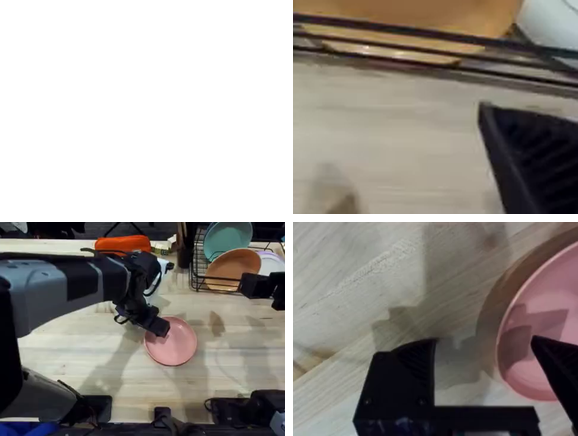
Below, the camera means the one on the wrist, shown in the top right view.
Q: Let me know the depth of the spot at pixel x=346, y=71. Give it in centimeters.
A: Around 44.8 cm.
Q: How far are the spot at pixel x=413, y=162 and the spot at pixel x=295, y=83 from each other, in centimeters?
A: It comes to 11.8 cm.
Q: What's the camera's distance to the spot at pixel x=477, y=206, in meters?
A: It's 0.423 m away.
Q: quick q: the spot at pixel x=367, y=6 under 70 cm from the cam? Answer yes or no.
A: Yes.
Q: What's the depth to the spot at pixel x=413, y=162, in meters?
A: Looks like 0.429 m.
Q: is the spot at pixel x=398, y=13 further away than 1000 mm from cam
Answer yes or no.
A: No.
